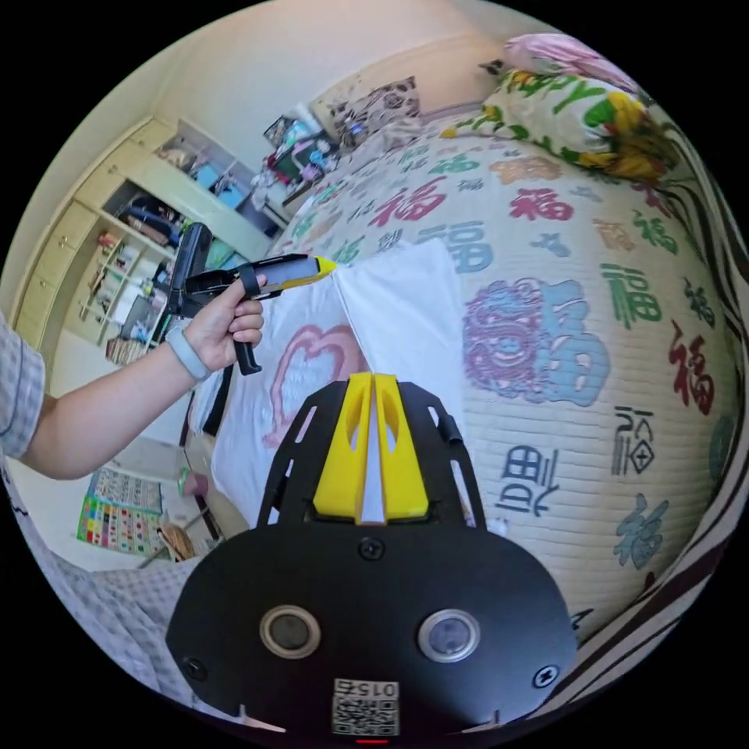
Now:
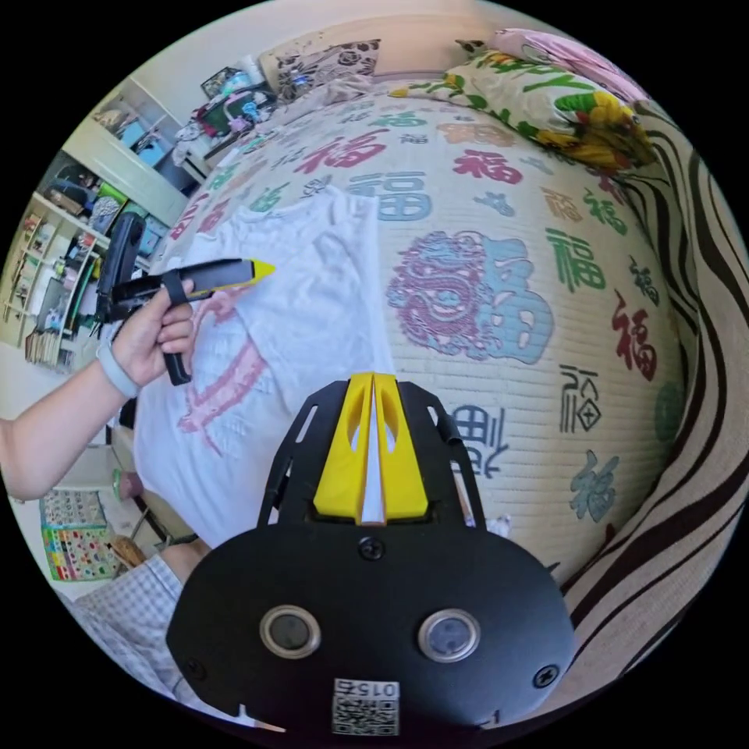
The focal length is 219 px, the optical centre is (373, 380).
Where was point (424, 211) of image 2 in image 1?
[485, 261]
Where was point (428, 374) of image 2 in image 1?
[488, 415]
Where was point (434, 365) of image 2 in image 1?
[494, 407]
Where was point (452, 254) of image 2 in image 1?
[513, 302]
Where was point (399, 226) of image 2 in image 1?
[465, 278]
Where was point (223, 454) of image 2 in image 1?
hidden
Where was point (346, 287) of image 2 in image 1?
[420, 335]
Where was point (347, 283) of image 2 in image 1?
[420, 332]
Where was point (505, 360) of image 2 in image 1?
[561, 403]
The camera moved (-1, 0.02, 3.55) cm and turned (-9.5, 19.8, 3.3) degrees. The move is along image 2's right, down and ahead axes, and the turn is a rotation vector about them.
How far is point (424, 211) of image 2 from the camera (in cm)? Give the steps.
Same point in image 1: (485, 261)
Lens distortion: too large to triangulate
Depth ≈ 23.8 cm
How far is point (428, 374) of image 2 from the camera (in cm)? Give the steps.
Same point in image 1: (488, 415)
Lens distortion: too large to triangulate
Depth ≈ 20.6 cm
